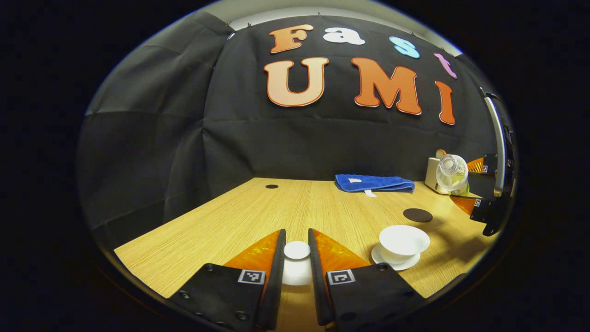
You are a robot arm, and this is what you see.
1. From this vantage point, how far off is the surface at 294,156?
Around 28.3 in
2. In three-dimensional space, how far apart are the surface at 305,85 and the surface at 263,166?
Around 20.0 in
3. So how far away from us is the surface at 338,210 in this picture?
Around 15.7 in
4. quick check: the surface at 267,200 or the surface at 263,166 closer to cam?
The surface at 267,200
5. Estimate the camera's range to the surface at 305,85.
Around 23.7 in
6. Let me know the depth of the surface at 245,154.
Around 28.6 in
